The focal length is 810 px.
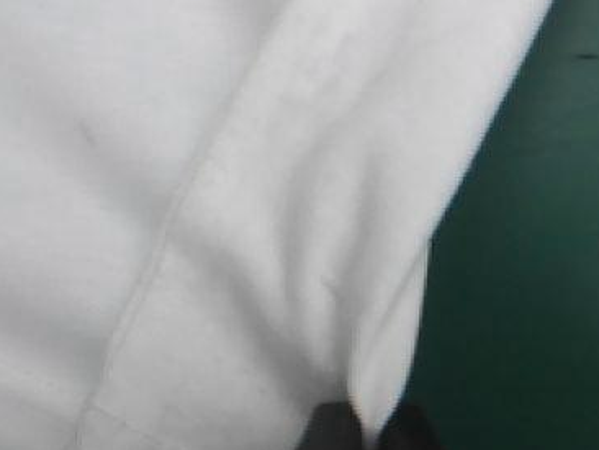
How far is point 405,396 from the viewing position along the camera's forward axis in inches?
7.04

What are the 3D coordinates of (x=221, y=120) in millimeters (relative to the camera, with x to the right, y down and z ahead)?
(-17, -22, 176)

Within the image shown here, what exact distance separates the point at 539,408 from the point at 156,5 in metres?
0.122

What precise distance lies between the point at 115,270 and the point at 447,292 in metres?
0.073

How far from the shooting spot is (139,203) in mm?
182

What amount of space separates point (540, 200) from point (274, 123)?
59 millimetres

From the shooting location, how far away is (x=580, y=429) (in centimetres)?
16.9

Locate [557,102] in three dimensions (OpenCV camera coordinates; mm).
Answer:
(54, -26, 168)

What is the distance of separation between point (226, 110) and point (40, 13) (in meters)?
0.052

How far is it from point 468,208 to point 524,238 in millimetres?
13

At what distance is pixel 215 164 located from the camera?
0.172 m

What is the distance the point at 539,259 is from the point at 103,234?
9.6 cm

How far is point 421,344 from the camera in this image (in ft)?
0.583

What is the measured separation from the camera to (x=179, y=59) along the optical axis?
0.183m

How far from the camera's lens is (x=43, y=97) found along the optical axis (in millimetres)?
191

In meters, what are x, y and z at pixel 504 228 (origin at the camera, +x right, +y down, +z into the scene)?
(0.044, 0.001, 0.172)

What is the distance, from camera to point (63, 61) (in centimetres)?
19.0

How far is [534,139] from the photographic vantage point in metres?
0.170
